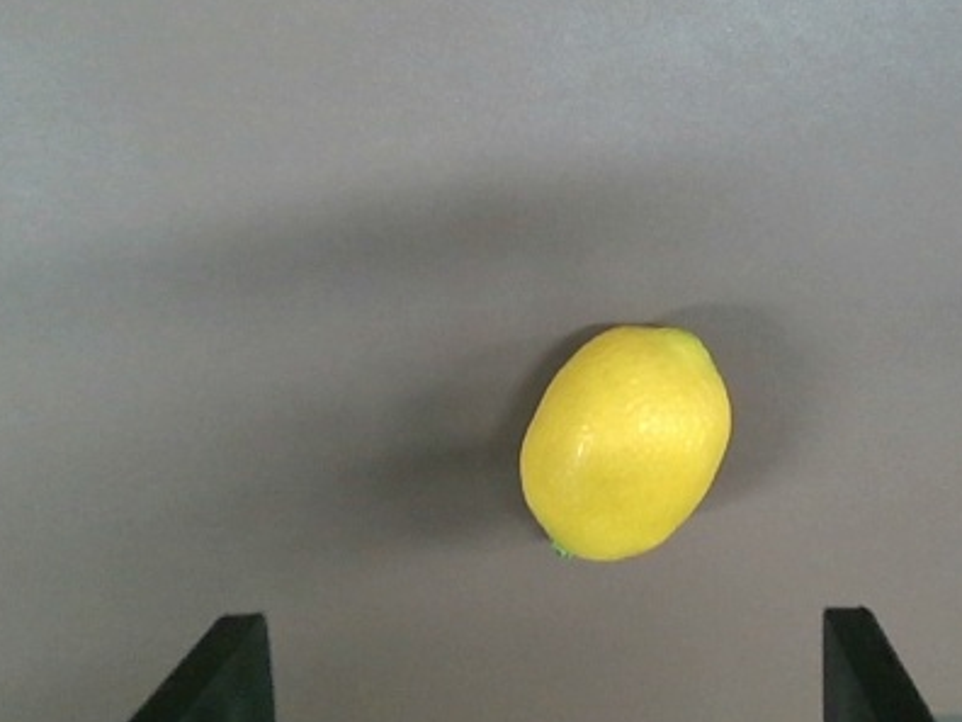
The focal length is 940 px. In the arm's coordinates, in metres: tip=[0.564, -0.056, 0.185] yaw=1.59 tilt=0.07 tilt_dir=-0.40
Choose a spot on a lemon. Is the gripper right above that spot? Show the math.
Lemon: at (623, 448)
Where the gripper would land: (585, 385)
Error right in the picture ~ 0.013 m
Error up in the picture ~ -0.017 m
Picture right, in the arm's axes = (cos(yaw), sin(yaw)) = (cos(1.59), sin(1.59)) = (-0.019, 1.000)
Picture up, in the arm's axes = (-sin(yaw), cos(yaw)) = (-1.000, -0.019)
Move = error right * picture right + error up * picture up = 0.013 * (-0.019, 1.000) + (-0.017) * (-1.000, -0.019) = (0.017, 0.013) m
Goal = tip + move = (0.564, -0.056) + (0.017, 0.013) = (0.581, -0.043) m
Length of the move = sqrt(0.017**2 + 0.013**2) = 0.021 m
Lined up (within 0.02 m)? 0.021 >= 0.02, so no
